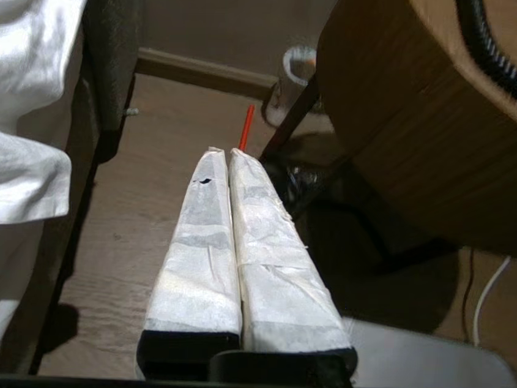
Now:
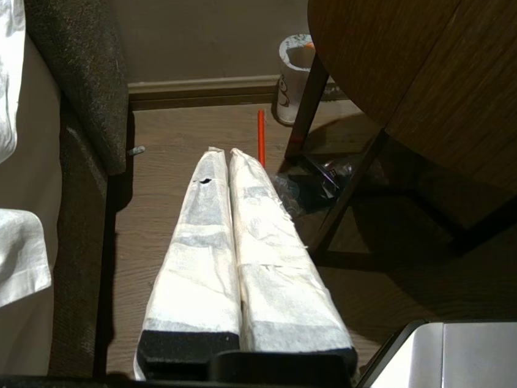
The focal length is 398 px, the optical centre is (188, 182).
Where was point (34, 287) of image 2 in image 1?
[55, 212]
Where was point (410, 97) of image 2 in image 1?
[377, 138]
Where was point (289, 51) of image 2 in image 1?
[292, 60]
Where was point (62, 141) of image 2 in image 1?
[76, 90]
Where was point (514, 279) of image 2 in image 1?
[419, 305]
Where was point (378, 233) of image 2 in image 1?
[323, 240]
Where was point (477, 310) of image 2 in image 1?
[383, 323]
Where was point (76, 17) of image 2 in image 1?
out of view
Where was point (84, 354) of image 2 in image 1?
[48, 281]
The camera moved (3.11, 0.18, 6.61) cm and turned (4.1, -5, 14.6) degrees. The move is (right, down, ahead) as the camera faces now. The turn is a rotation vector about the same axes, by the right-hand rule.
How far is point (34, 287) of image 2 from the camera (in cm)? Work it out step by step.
Same point in image 1: (55, 212)
Lens distortion: small
With the camera's turn undone = (55, 212) rotated by (-4.1, 5, -14.6) degrees = (106, 267)
Parallax in x = 106 - 34 = 72 px
Pixels from centre = 106 - 188 = -82 px
Depth = (focal length × move right - pixels from centre × move ahead) / parallax = (398 × 3.11 - (-82) × 6.61) / 72 = (1237.78 - (-542.02)) / 72 = 1779.8 / 72 = 24.7 cm
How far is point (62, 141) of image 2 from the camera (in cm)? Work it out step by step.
Same point in image 1: (76, 90)
Lens distortion: small
With the camera's turn undone = (76, 90) rotated by (-4.1, 5, -14.6) degrees = (98, 147)
Parallax in x = 98 - 62 = 36 px
Pixels from centre = 98 - 188 = -90 px
Depth = (focal length × move right - pixels from centre × move ahead) / parallax = (398 × 3.11 - (-90) × 6.61) / 36 = (1237.78 - (-594.9)) / 36 = 1832.68 / 36 = 50.9 cm
